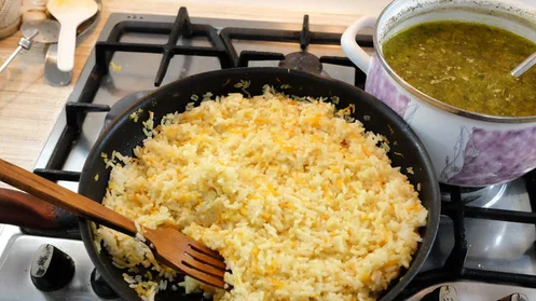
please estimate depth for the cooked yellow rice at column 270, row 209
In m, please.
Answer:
0.577 m
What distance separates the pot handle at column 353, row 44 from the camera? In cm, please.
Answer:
62.4 cm
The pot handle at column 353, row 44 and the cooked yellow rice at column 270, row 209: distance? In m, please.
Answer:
0.169 m
